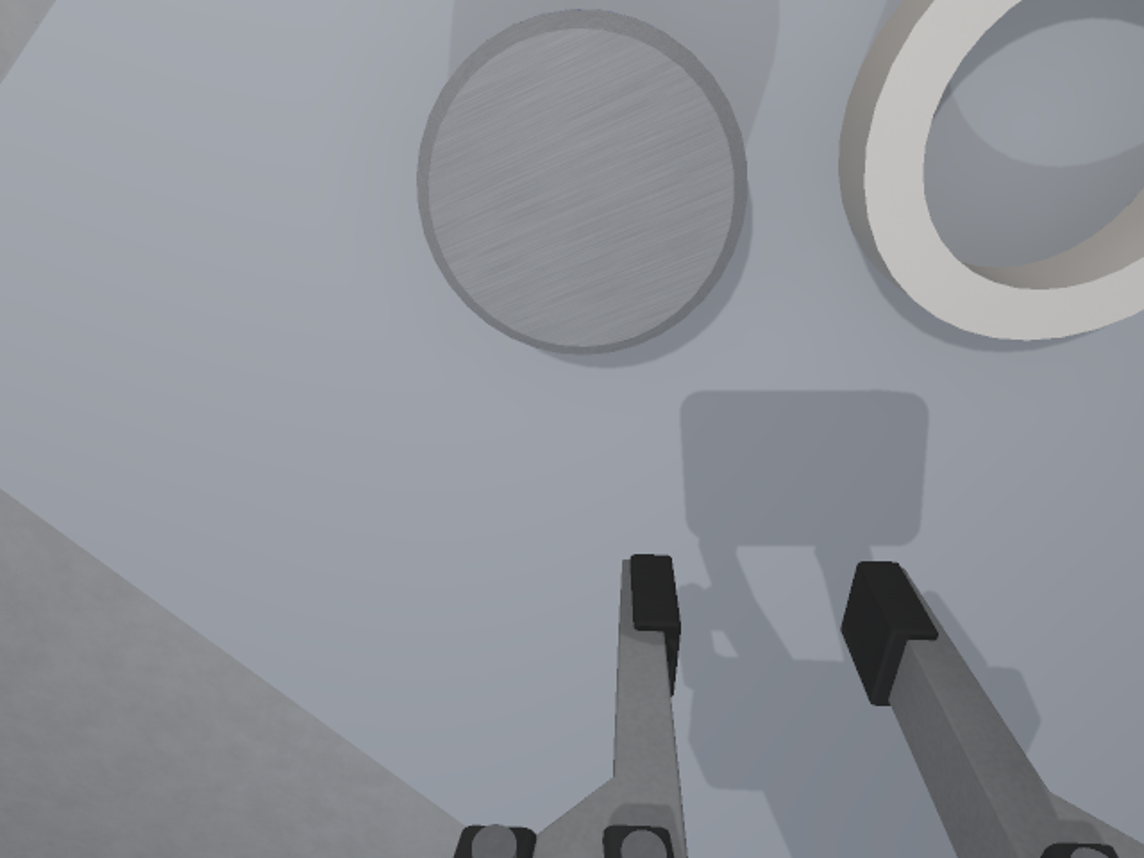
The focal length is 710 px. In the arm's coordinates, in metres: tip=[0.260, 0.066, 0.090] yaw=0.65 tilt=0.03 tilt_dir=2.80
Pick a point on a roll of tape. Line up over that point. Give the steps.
Roll of tape: pixel (900, 213)
Going straight down, the gripper lands at: (687, 337)
Offset right in the picture ≈ 0.050 m
Offset up in the picture ≈ 0.044 m
Picture right, in the arm's axes = (cos(yaw), sin(yaw)) = (cos(0.65), sin(0.65)) = (0.796, 0.605)
Picture up, in the arm's axes = (-sin(yaw), cos(yaw)) = (-0.605, 0.796)
Move = offset right × picture right + offset up × picture up = 0.050 × (0.796, 0.605) + 0.044 × (-0.605, 0.796) = (0.013, 0.065) m
New position = tip + move = (0.260, 0.066) + (0.013, 0.065) = (0.273, 0.131) m
Length of the move = √(0.013² + 0.065²) = 0.066 m
Lined up to begin with (within 0.02 m)? 0.066 ≥ 0.02, so no
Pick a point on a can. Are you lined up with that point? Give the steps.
Can: pixel (581, 181)
Going straight down, the gripper lands at: (687, 337)
Offset right in the picture ≈ -0.034 m
Offset up in the picture ≈ 0.052 m
Picture right, in the arm's axes = (cos(yaw), sin(yaw)) = (cos(0.65), sin(0.65)) = (0.796, 0.605)
Picture up, in the arm's axes = (-sin(yaw), cos(yaw)) = (-0.605, 0.796)
Move = offset right × picture right + offset up × picture up = -0.034 × (0.796, 0.605) + 0.052 × (-0.605, 0.796) = (-0.059, 0.021) m
New position = tip + move = (0.260, 0.066) + (-0.059, 0.021) = (0.201, 0.087) m
Length of the move = √((-0.059)² + 0.021²) = 0.063 m
Lined up (within 0.02 m)? 0.063 ≥ 0.02, so no
